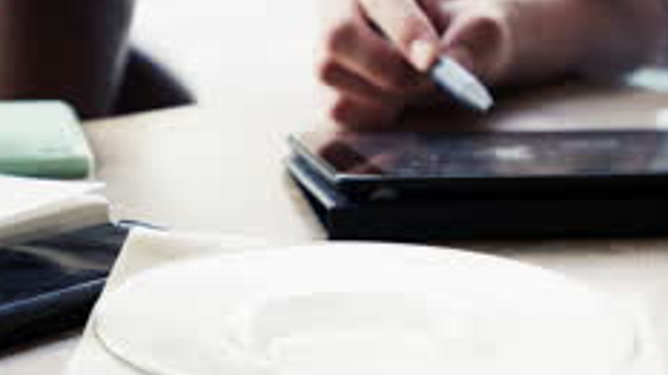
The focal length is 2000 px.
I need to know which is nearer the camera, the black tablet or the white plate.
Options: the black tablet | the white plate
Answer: the white plate
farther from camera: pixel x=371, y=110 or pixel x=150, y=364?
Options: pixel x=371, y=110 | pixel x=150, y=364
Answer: pixel x=371, y=110
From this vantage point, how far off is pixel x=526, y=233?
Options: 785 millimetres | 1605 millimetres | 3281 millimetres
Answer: 785 millimetres
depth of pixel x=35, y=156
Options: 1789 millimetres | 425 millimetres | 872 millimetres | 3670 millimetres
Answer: 872 millimetres
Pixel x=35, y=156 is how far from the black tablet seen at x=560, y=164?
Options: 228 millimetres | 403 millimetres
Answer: 228 millimetres
